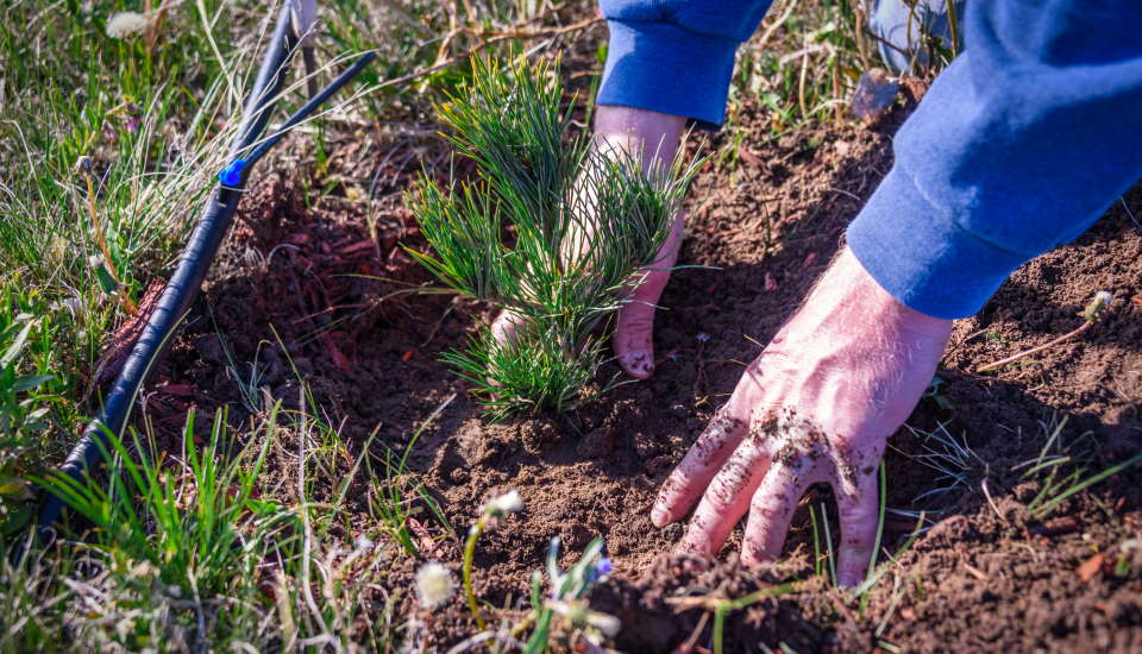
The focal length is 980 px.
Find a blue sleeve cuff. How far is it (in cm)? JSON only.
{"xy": [926, 253], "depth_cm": 54.5}
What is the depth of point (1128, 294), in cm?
63.1
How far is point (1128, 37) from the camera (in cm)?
48.7
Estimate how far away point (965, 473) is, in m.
0.58
